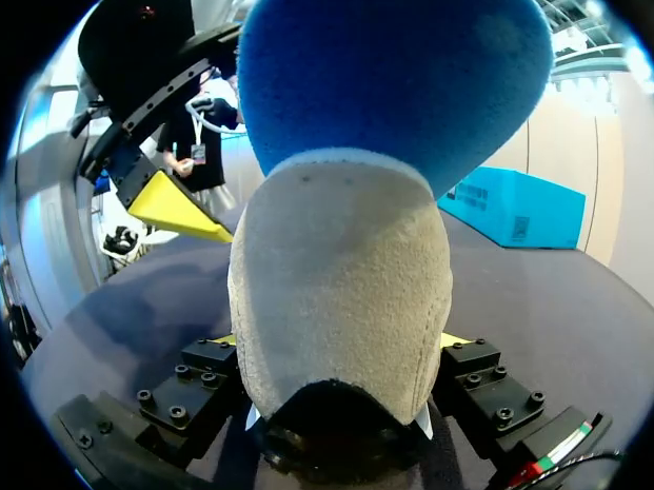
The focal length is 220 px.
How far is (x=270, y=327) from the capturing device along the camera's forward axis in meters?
0.06

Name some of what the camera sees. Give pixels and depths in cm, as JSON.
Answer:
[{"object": "shoe", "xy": [343, 295], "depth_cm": 5.3}]

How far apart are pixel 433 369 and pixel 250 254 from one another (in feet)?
0.23

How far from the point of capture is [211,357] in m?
0.07

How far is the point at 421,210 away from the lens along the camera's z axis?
2.31 inches

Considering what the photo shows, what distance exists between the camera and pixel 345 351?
0.05 meters

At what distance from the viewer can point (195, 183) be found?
3.745 feet

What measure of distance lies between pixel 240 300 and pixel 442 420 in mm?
118

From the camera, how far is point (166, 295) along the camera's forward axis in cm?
19.8

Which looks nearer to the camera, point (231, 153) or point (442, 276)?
point (442, 276)

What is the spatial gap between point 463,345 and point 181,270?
0.32m

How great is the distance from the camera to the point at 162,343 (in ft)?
0.44

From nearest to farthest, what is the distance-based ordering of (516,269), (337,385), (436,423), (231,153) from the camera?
(337,385)
(436,423)
(516,269)
(231,153)

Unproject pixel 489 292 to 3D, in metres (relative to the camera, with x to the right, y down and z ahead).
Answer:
(0.176, 0.052, 0.190)

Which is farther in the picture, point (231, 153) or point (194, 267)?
point (231, 153)

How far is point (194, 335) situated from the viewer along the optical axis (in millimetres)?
148

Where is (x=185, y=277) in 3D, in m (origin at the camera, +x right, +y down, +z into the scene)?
(-0.180, 0.040, 0.238)

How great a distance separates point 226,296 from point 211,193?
4.095 ft
